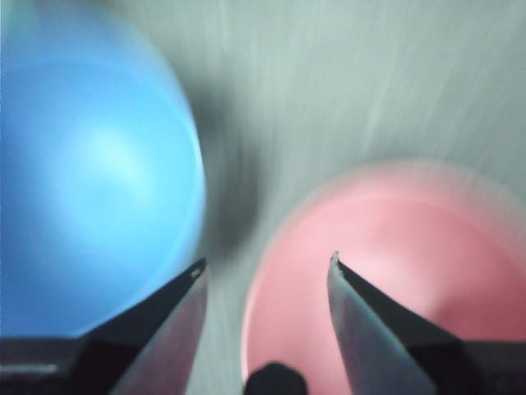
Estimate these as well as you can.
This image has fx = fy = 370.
- Point to the blue bowl.
- (91, 182)
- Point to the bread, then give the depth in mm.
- I don't see the bread anywhere in the frame.
